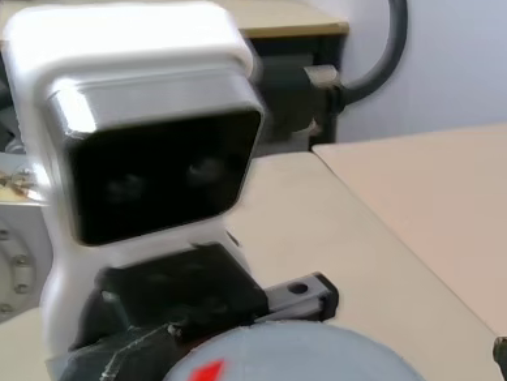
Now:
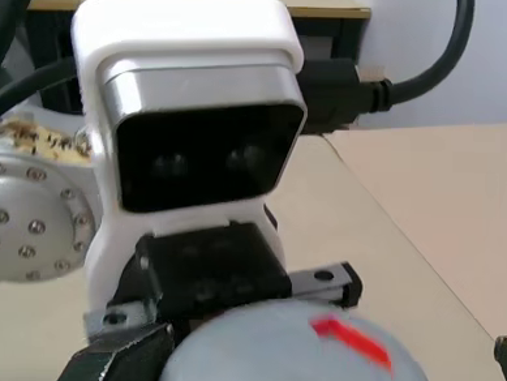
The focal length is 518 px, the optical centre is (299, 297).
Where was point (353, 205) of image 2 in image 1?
[343, 219]
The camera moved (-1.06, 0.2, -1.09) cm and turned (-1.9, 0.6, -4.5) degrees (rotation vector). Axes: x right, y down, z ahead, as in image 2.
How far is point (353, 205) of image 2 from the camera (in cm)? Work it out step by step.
In image 1: (343, 219)
Lens distortion: small
Corrected for the turn = (343, 219) rotated by (1.9, -0.6, 4.5) degrees = (344, 205)
Disparity in x = 344 - 353 = -9 px, too small to triangulate
Estimated depth ≈ 53.7 cm
